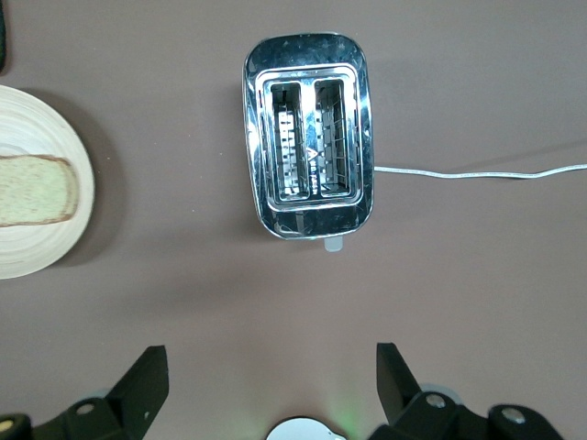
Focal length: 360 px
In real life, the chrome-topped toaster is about 24.5 centimeters long.
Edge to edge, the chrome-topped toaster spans 15.4 centimeters.
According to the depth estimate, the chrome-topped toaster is 43.3 centimeters from the camera.
